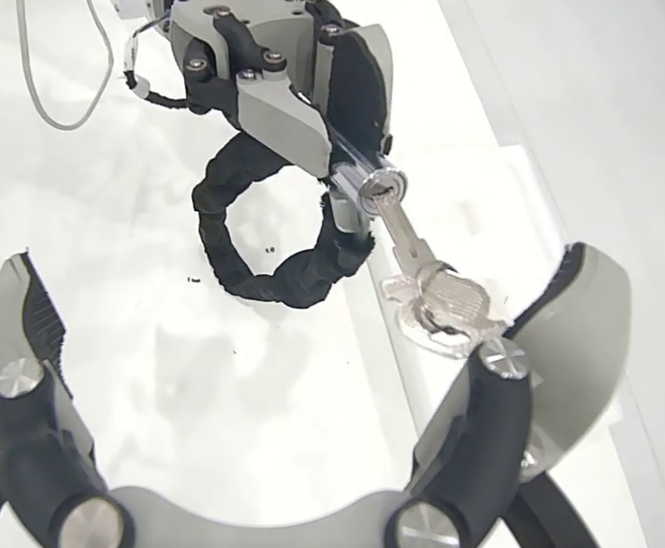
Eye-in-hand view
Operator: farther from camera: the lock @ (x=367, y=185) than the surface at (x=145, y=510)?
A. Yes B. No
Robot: A.
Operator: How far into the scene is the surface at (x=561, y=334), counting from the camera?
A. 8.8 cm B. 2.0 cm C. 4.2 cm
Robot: A.
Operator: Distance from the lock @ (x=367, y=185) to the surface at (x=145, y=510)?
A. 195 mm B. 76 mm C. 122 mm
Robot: C.
